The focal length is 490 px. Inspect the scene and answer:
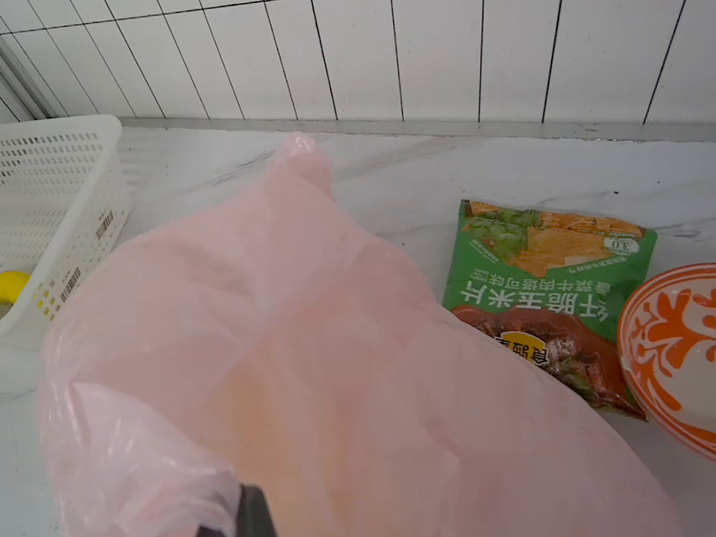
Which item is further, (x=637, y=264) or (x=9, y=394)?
(x=9, y=394)

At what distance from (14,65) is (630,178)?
812 millimetres

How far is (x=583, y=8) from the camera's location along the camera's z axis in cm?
44.6

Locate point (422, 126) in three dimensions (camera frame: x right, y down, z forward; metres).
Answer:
(0.065, -0.148, 0.563)

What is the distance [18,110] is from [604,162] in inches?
31.73

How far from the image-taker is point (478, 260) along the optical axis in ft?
1.360

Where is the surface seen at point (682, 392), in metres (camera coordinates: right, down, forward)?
(0.186, 0.067, 0.357)

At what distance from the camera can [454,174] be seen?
49.9 cm

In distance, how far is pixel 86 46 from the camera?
0.595m

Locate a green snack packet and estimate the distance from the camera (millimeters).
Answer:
(546, 286), 391 millimeters

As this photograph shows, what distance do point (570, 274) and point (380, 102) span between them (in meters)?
0.274

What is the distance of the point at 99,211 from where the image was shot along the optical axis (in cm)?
46.4

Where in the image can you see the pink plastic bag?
[351,408]

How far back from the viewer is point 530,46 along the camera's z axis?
0.479 metres

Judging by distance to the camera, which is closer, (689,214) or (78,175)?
(689,214)

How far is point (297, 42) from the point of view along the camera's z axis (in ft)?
1.718

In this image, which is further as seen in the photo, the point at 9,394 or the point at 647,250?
the point at 9,394

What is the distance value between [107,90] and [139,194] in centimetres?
20.8

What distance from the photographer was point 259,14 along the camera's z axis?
50.6 centimetres
